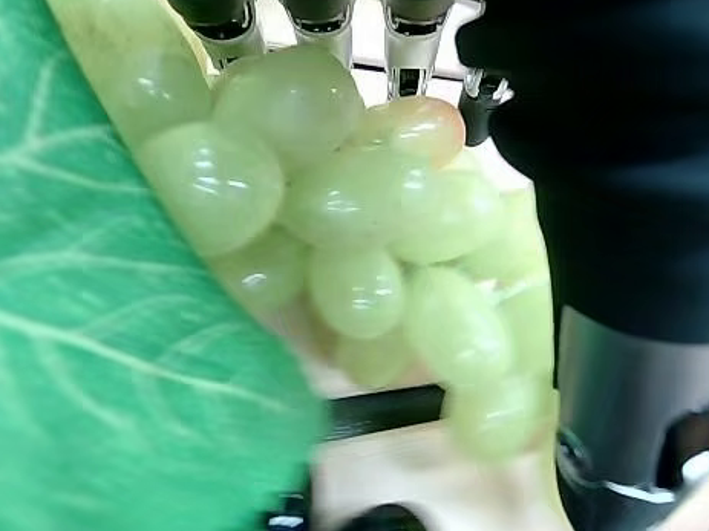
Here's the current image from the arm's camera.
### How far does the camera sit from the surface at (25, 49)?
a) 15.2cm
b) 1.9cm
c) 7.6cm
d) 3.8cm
c

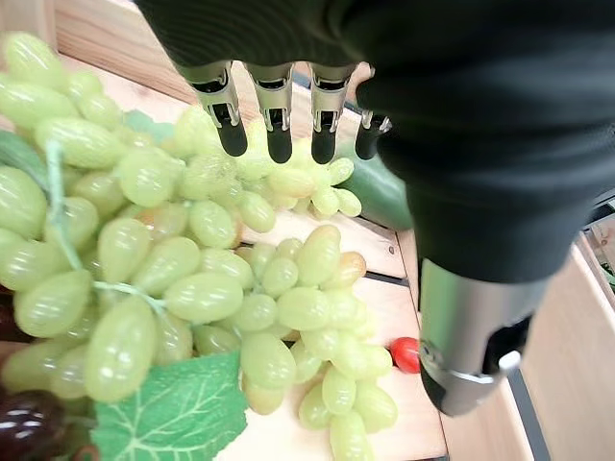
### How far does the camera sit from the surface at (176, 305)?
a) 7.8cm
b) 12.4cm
b

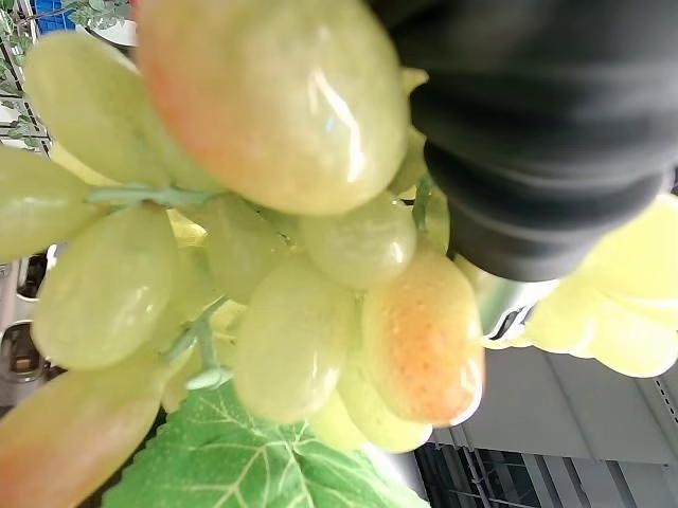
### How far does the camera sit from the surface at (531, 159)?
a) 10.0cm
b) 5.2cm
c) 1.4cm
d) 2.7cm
b

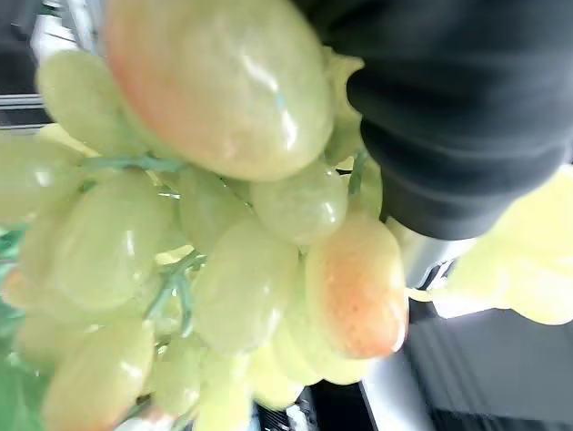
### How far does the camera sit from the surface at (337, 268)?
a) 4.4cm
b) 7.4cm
b

